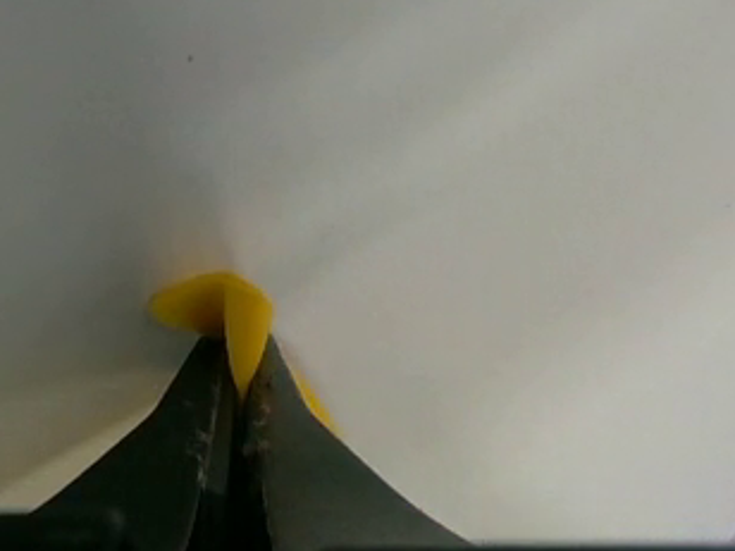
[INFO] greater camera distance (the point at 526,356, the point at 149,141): The point at 526,356
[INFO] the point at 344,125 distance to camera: 5.7 inches
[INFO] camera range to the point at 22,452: 5.4 inches
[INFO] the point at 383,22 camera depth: 5.4 inches
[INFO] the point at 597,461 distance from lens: 14.3 inches
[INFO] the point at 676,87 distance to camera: 8.5 inches
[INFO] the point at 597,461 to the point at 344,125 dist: 9.9 inches
